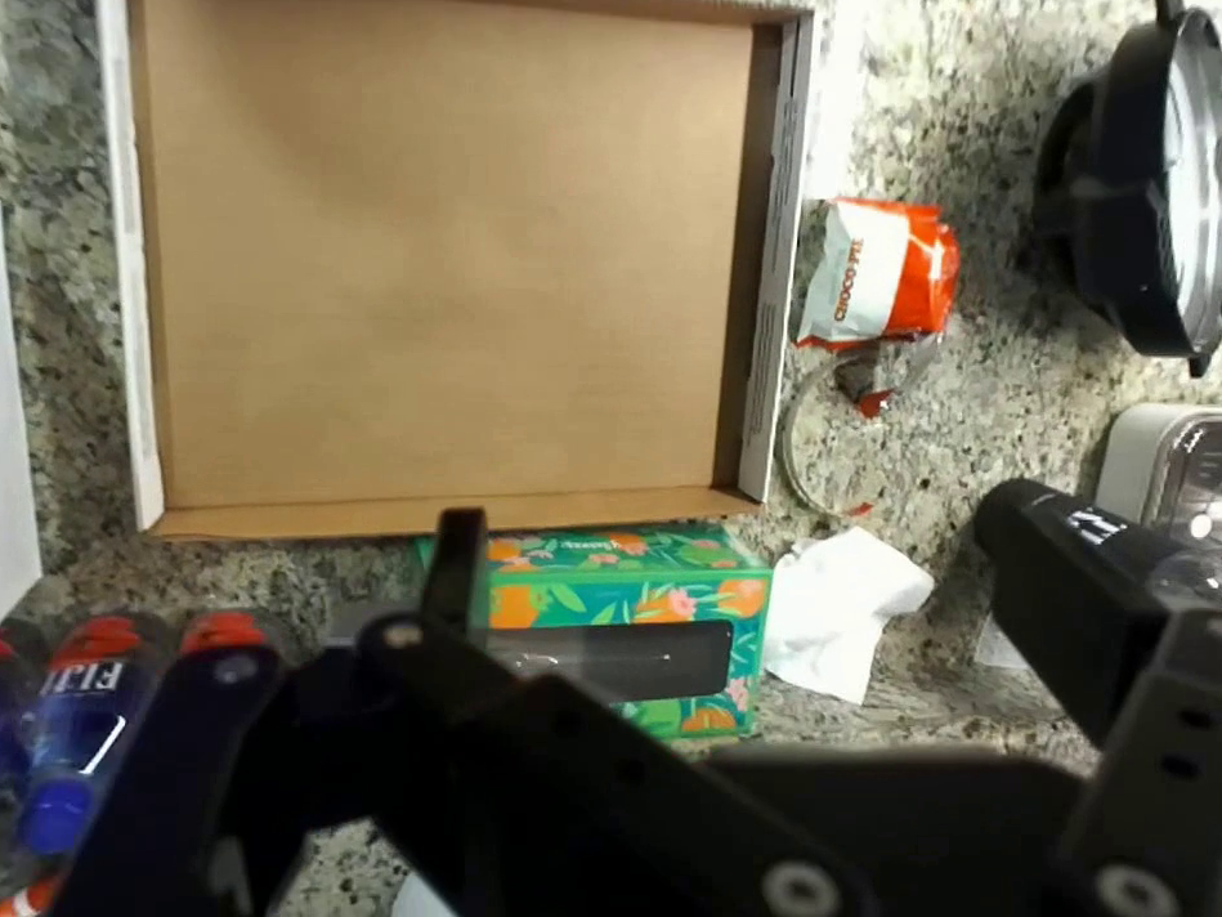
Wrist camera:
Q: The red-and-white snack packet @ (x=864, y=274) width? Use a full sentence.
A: Measured across, the red-and-white snack packet @ (x=864, y=274) comes to 93 millimetres.
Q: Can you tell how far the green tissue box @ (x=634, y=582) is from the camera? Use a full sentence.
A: Looking through the camera, the green tissue box @ (x=634, y=582) is about 586 millimetres away.
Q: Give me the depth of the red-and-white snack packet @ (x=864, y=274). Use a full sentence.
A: The estimated depth of the red-and-white snack packet @ (x=864, y=274) from the camera is 616 millimetres.
